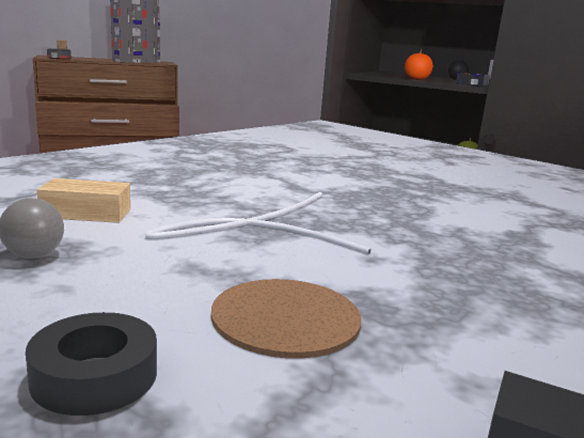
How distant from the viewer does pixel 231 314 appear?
12.98 inches

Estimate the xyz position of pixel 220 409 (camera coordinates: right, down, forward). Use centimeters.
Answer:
(-3.3, 8.7, 25.3)

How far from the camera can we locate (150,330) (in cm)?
27.7

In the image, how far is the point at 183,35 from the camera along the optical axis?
2.50m

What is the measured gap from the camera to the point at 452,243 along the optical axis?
0.49m

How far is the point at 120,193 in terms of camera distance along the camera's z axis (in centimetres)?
47.0

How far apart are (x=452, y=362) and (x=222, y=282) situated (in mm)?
158

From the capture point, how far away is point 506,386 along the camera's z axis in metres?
0.23

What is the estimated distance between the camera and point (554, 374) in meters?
0.30

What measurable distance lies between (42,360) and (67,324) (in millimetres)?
33

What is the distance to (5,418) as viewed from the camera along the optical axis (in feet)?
0.78

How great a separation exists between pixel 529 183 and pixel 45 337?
0.64m

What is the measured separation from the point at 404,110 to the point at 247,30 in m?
1.07

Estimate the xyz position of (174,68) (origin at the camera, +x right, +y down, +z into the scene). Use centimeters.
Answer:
(-46.1, -58.8, 217.6)

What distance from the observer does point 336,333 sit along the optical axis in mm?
318

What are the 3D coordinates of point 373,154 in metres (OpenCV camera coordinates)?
(0.121, -0.097, 0.835)
